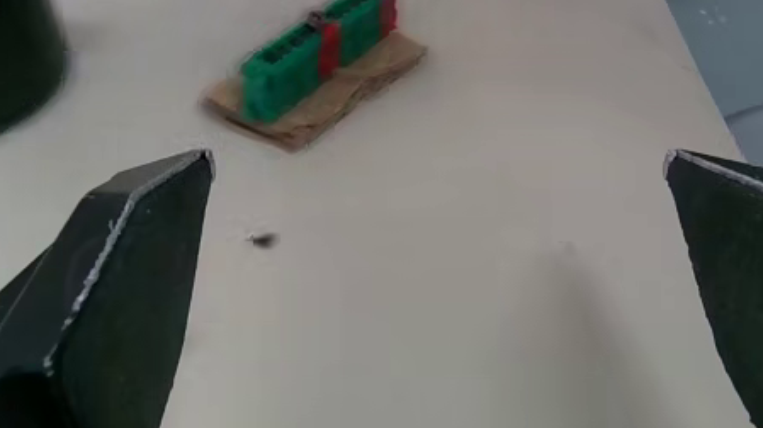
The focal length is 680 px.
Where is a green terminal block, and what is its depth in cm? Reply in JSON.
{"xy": [284, 72], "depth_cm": 14.8}
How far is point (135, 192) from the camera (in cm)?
7.7
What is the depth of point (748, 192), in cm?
8.0
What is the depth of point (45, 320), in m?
0.062
